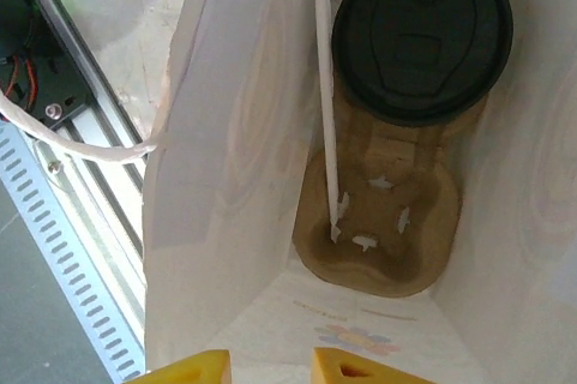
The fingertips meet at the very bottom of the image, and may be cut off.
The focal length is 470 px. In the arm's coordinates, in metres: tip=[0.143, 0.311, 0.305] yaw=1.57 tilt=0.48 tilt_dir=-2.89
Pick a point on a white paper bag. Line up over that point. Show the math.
White paper bag: pixel (226, 268)
Where the gripper would land: (312, 247)
Gap right in the picture ≈ -0.032 m
Gap up in the picture ≈ 0.005 m (measured parallel to the ground, though from here the point appears below the landing spot)
Picture right, in the arm's axes = (cos(yaw), sin(yaw)) = (cos(1.57), sin(1.57)) = (0.001, 1.000)
Picture up, in the arm's axes = (-sin(yaw), cos(yaw)) = (-1.000, 0.001)
Move = gap right * picture right + gap up * picture up = -0.032 * (0.001, 1.000) + 0.005 * (-1.000, 0.001) = (-0.005, -0.032) m
Goal = tip + move = (0.143, 0.311) + (-0.005, -0.032) = (0.138, 0.279) m
Length of the move = sqrt((-0.005)^2 + (-0.032)^2) = 0.032 m
Lined up already (within 0.02 m)? 0.032 >= 0.02, so no
